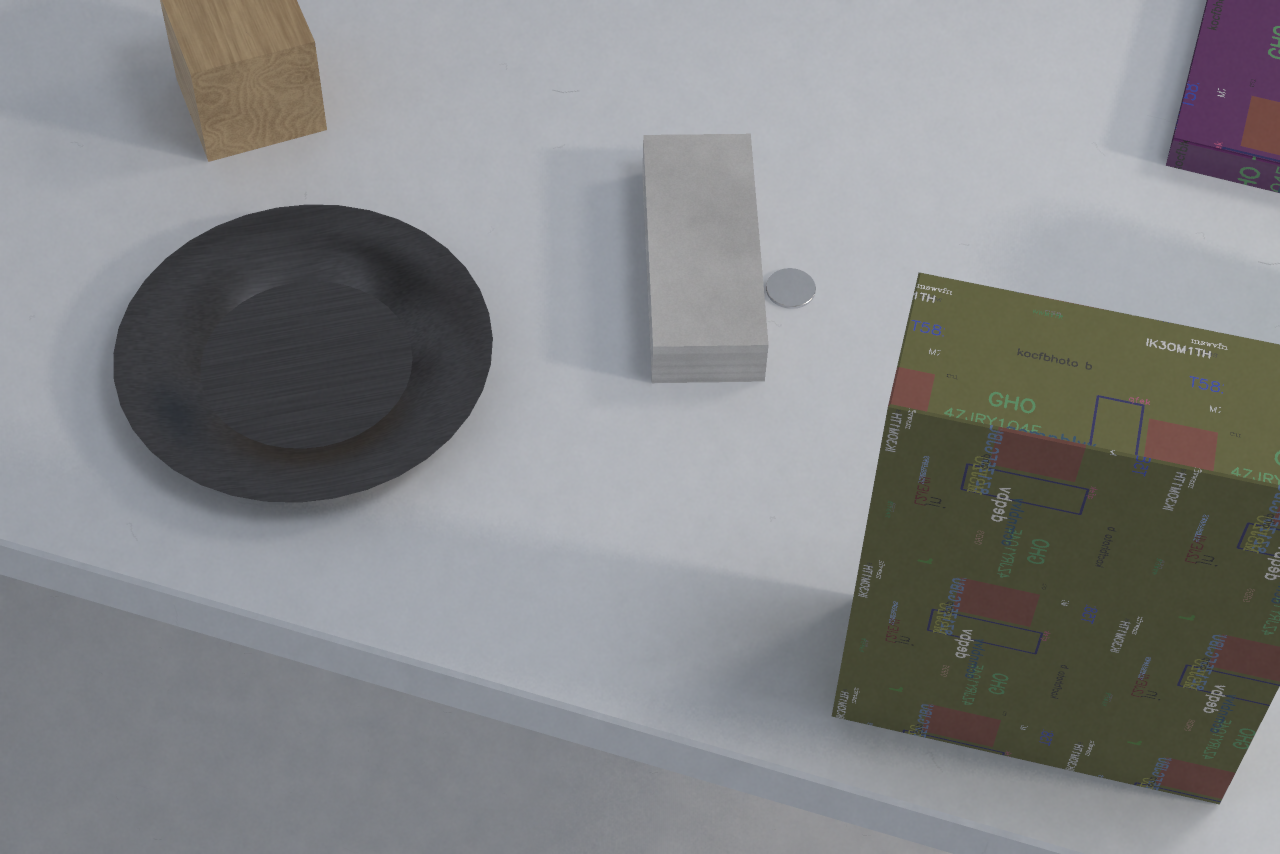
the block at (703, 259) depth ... 100cm
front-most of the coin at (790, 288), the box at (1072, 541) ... the box
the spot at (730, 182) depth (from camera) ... 103cm
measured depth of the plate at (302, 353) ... 100cm
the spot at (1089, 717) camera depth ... 85cm
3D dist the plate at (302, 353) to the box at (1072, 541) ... 39cm
